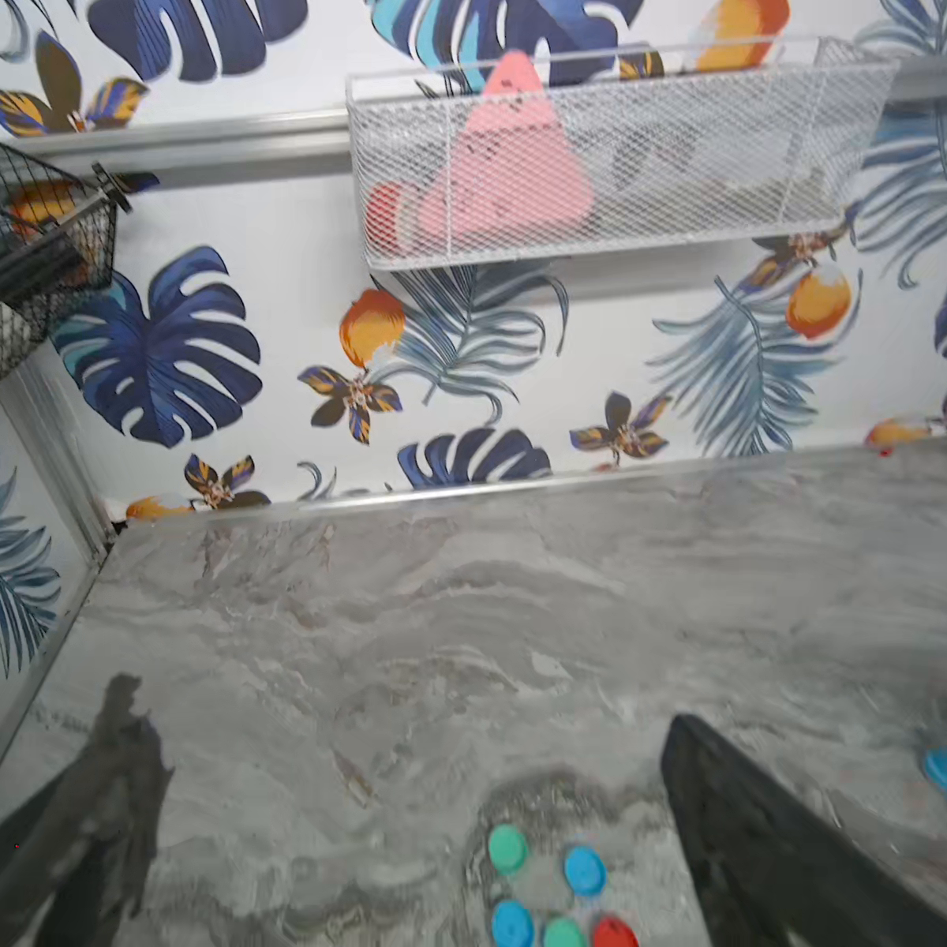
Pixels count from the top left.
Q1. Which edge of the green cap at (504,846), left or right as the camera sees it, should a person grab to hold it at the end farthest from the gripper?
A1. right

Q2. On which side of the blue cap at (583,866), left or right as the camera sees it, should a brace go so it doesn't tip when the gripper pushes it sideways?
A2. right

